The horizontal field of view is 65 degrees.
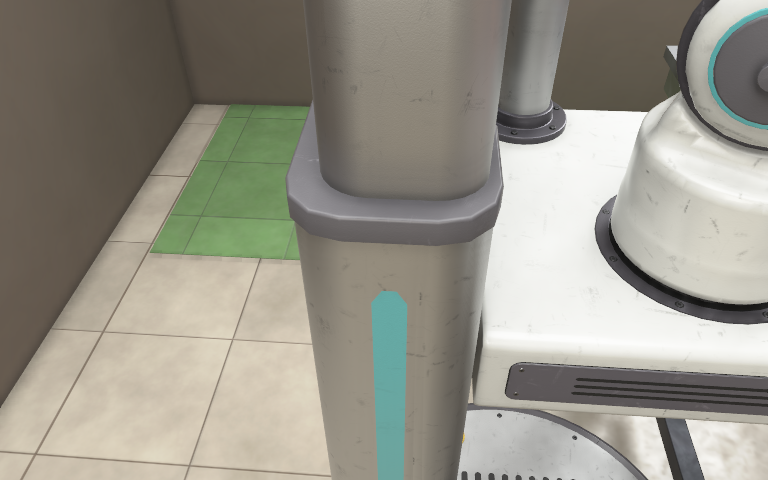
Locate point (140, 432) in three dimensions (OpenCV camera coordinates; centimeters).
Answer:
(-53.8, 42.5, 132.7)

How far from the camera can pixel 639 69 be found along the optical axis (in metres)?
2.173

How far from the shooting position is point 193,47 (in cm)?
226.0

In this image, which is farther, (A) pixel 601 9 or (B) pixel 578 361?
(A) pixel 601 9

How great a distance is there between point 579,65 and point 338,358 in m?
2.088

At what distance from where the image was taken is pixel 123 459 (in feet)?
4.199

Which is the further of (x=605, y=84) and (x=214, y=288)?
(x=605, y=84)

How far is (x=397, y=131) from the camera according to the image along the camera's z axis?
0.265m

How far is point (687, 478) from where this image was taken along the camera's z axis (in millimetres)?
1069

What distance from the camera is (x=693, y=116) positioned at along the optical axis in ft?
1.197

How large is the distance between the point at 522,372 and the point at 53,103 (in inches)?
59.75

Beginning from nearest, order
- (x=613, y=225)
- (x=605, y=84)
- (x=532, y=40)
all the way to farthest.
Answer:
(x=613, y=225) → (x=532, y=40) → (x=605, y=84)

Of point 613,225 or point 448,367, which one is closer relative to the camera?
point 448,367

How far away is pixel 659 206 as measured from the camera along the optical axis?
0.387m

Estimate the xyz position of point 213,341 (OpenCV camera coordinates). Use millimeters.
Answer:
(-430, 256, 1515)

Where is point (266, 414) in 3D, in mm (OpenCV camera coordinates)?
(-266, 394, 1357)

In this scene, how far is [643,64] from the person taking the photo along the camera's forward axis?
2159 mm

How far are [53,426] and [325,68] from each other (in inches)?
54.67

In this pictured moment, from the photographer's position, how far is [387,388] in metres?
0.372

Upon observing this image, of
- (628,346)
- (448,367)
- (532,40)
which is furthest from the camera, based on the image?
(532,40)

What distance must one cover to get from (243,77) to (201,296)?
104.7 centimetres

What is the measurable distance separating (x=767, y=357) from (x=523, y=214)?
0.623ft

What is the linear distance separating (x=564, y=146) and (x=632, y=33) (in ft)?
5.916
